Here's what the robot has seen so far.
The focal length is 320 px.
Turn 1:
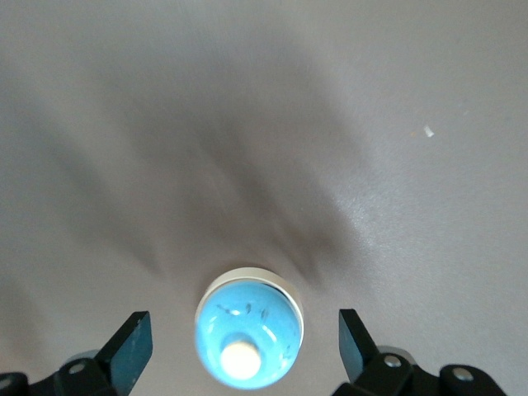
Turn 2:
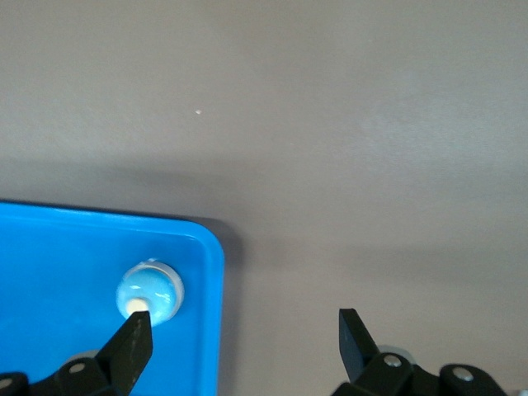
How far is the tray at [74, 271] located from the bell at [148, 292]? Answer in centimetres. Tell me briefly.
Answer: About 10 cm apart.
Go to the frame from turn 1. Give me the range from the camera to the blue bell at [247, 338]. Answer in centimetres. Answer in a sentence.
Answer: It's about 15 cm away.
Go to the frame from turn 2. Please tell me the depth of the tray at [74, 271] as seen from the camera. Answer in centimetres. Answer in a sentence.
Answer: Its depth is about 35 cm.
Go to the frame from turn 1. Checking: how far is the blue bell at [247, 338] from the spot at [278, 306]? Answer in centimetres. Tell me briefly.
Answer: About 2 cm.
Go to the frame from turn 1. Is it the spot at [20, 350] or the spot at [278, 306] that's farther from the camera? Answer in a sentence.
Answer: The spot at [20, 350] is further away.
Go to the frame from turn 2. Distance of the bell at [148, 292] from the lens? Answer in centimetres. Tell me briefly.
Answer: Close to 31 cm.
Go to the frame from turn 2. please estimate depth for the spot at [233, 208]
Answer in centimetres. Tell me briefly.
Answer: About 32 cm from the camera.
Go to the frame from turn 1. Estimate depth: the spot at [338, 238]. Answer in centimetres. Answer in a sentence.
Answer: The depth is 18 cm.
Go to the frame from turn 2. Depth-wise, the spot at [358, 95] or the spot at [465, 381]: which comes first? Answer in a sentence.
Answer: The spot at [465, 381] is closer.
